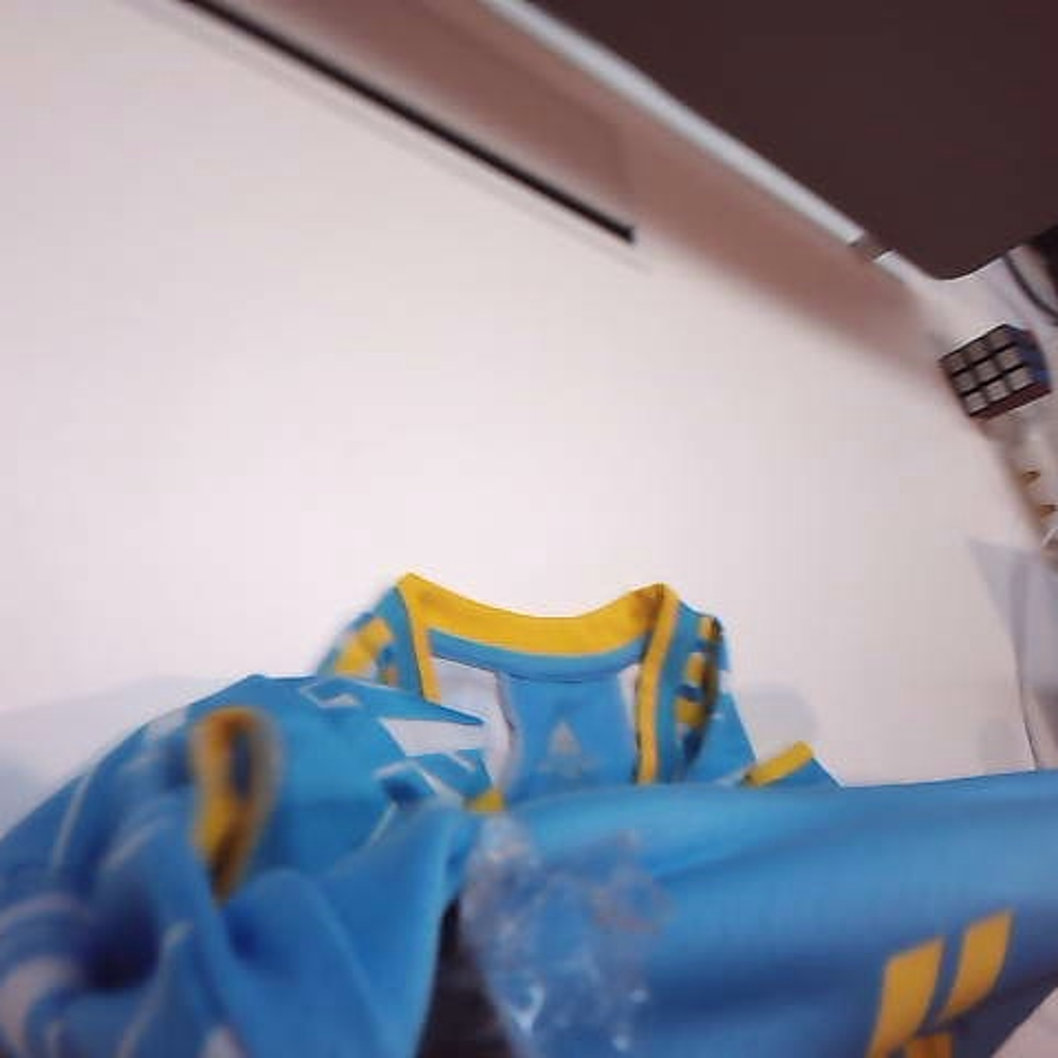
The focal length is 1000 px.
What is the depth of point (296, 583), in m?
0.339
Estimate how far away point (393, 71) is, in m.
0.497
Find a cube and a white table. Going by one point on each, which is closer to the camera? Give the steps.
Cube: pixel (997, 371), depth ≈ 84.7 cm
White table: pixel (210, 375), depth ≈ 35.0 cm
Comparison: 35.0 < 84.7
Closer: white table
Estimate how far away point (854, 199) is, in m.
0.761
